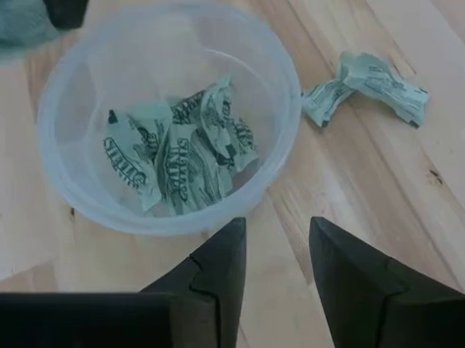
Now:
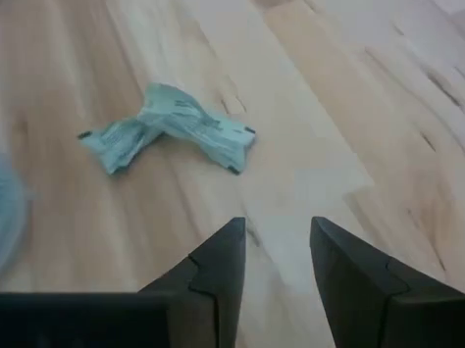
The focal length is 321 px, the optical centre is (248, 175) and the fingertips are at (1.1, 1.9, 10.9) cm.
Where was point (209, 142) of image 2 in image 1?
[401, 101]
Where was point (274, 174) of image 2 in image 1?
[447, 127]
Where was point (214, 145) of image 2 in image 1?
[405, 104]
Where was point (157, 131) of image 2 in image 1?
[350, 92]
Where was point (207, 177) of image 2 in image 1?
[391, 129]
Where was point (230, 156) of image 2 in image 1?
[414, 113]
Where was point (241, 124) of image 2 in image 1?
[414, 85]
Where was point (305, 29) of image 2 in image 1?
out of view
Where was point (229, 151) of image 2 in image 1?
[415, 109]
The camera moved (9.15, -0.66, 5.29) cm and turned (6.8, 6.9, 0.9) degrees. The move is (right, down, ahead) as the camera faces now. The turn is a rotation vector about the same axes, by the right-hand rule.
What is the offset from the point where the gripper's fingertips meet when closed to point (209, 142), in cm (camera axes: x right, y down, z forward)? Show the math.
In image 1: (401, 101)
Lens distortion: small
With the camera's turn undone = (401, 101) rotated by (-6.8, -6.9, -0.9) degrees = (353, 141)
Disparity in x = 353 - 209 = 144 px
Pixels from centre = 353 - 248 = 105 px
Depth = (focal length * move right - pixels from centre * move ahead) / disparity = (321 * 9.15 - 105 * 5.29) / 144 = (2937.15 - 555.45) / 144 = 2381.7 / 144 = 16.5 cm
Right of the camera = (x - centre x) * depth / focal length = (209 - 248) * 16.5 / 321 = -2.0 cm
Down from the camera = (y - centre y) * depth / focal length = (142 - 175) * 16.5 / 321 = -1.7 cm
Offset = (right, down, depth) - fingertips = (-2.0, -1.7, 16.5) - (1.1, 1.9, 10.9) = (-3.1, -3.6, 5.6) cm
Between the fingers? no
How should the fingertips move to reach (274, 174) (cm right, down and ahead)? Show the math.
In image 1: (447, 127)
Lens distortion: small
With the camera's turn undone = (447, 127) rotated by (-6.8, -6.9, -0.9) degrees = (395, 165)
Disparity in x = 395 - 274 = 121 px
Pixels from centre = 395 - 248 = 147 px
Depth = (focal length * move right - pixels from centre * move ahead) / disparity = (321 * 9.15 - 147 * 5.29) / 121 = (2937.15 - 777.63) / 121 = 2159.52 / 121 = 17.8 cm
Right of the camera = (x - centre x) * depth / focal length = (274 - 248) * 17.8 / 321 = 1.4 cm
Down from the camera = (y - centre y) * depth / focal length = (174 - 175) * 17.8 / 321 = -0.1 cm
Offset = (right, down, depth) - fingertips = (1.4, -0.1, 17.8) - (1.1, 1.9, 10.9) = (0.3, -2.0, 6.9) cm
Between the fingers? no
